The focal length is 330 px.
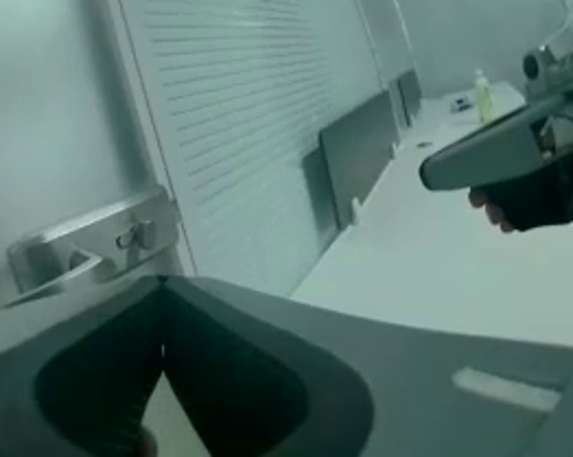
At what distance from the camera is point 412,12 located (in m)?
1.946

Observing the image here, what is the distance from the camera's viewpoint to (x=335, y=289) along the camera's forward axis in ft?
1.890

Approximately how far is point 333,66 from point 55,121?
32.00 inches

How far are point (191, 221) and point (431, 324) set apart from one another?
0.332m

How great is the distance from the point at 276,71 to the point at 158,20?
12.11 inches

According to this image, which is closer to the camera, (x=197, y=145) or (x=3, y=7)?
(x=3, y=7)

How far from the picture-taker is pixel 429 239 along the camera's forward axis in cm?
64.1

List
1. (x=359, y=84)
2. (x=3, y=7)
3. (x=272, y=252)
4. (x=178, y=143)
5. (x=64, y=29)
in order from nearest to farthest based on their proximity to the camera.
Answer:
(x=3, y=7) → (x=64, y=29) → (x=178, y=143) → (x=272, y=252) → (x=359, y=84)

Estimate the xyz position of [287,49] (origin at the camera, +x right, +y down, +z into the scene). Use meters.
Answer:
(0.022, -0.375, 0.651)

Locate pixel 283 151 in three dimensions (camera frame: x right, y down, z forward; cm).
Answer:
(-0.2, -13.8, 61.3)

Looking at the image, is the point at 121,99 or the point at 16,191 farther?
the point at 121,99

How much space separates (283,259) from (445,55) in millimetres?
2069

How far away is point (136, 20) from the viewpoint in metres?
0.296

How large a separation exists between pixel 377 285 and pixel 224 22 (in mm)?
487

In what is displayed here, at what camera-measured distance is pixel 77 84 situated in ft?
0.836

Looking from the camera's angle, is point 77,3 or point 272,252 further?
point 272,252

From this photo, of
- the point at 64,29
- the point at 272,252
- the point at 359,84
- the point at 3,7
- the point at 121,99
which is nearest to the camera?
the point at 3,7

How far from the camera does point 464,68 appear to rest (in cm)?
198.2

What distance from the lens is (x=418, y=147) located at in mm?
1186

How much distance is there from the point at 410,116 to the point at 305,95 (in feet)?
3.311

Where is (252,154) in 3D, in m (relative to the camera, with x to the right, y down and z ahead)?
(-0.051, -0.116, 0.523)

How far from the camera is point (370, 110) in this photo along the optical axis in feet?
3.162

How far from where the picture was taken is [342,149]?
74.6cm
